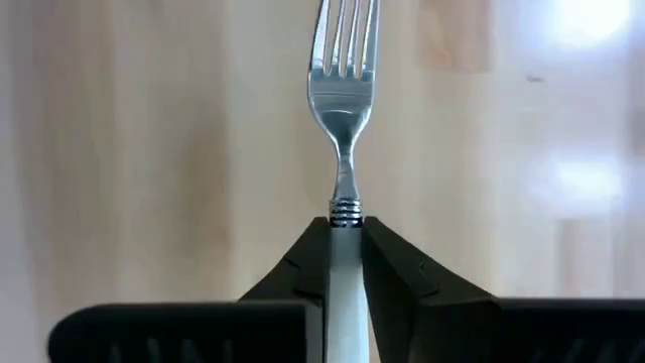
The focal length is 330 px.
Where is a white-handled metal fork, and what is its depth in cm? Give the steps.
Pixel: (341, 85)
Opposite edges: (311, 110), (369, 114)
Size in the image = √((369 − 311)² + (114 − 110)²) = 58 px
True size ≈ 1.9 cm
Depth = focal length × true size / size in the image = 330 × 1.9 / 58 = 10.8 cm
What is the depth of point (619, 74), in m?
0.187
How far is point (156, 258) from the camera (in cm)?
13.2
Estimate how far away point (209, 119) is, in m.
0.135
